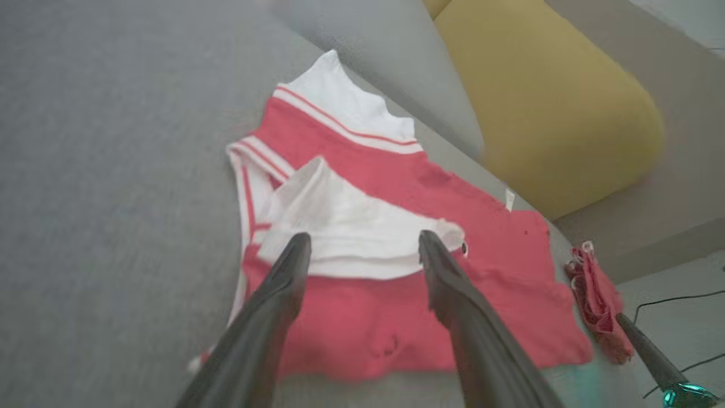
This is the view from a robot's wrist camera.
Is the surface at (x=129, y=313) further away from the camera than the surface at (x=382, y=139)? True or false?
false
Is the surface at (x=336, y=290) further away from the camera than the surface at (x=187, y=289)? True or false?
true
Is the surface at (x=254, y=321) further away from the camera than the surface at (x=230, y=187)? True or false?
false
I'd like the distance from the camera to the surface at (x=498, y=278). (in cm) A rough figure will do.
28 centimeters
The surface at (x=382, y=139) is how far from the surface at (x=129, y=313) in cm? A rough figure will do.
23 centimeters
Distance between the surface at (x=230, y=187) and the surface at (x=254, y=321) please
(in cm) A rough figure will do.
12 centimeters
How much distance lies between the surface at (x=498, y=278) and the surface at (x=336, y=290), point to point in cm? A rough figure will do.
20 centimeters
